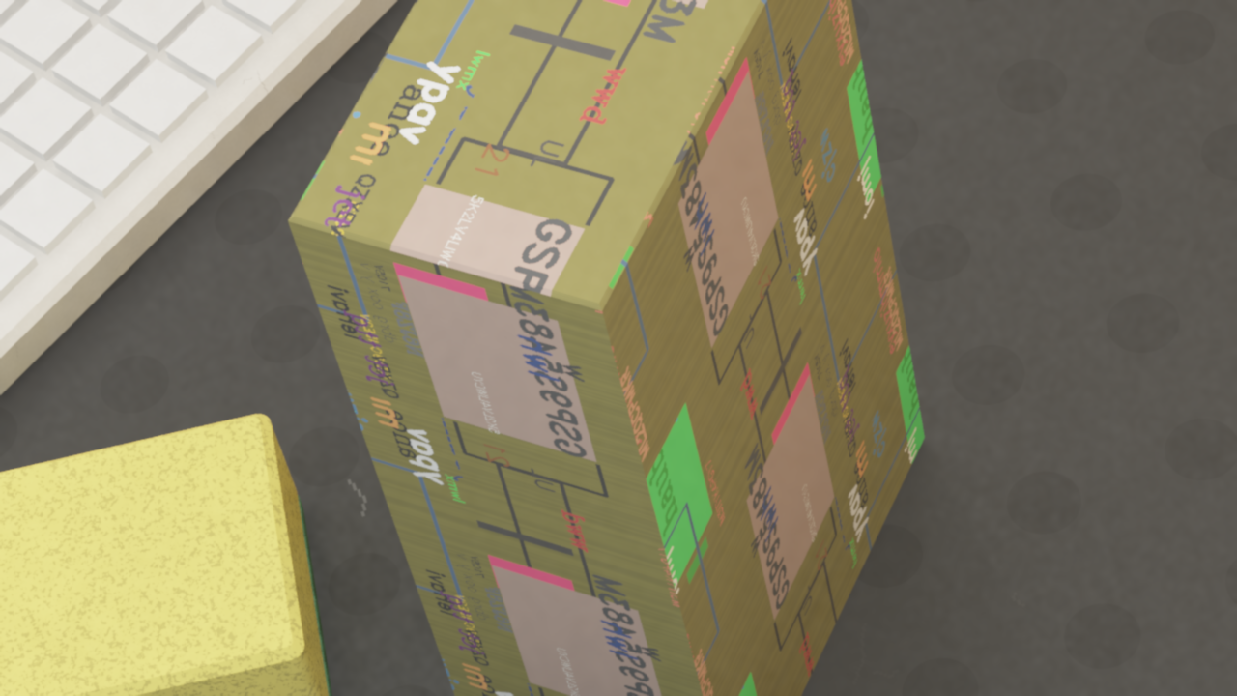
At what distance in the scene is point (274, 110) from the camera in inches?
40.01

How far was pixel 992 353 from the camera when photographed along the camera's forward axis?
0.95 m

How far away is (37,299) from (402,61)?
0.22m

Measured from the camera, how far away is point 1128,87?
38.97 inches

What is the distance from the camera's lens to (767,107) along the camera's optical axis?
798 mm

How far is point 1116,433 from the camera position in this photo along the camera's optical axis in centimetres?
93.7

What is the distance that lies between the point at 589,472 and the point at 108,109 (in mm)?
254

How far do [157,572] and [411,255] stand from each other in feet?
0.56

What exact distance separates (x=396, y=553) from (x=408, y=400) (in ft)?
0.48

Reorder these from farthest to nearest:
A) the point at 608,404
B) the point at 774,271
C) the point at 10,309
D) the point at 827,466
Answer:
the point at 10,309 → the point at 827,466 → the point at 774,271 → the point at 608,404

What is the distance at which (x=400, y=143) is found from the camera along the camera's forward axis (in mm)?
775

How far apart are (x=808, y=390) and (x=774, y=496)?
2.2 centimetres

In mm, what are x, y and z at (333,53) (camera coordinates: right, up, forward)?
(-66, 68, 1024)

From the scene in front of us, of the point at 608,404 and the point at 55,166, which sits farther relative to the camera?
the point at 55,166

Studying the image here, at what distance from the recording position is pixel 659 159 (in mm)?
764

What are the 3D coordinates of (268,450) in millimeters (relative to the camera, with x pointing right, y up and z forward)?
(-73, -22, 923)

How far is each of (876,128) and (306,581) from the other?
0.562 feet

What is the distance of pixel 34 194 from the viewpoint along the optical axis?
997mm

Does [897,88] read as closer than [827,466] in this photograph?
No

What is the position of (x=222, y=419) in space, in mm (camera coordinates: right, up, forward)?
(-87, -16, 974)

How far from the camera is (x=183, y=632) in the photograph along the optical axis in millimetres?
899

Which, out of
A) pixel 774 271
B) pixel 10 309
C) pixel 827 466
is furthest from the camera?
pixel 10 309
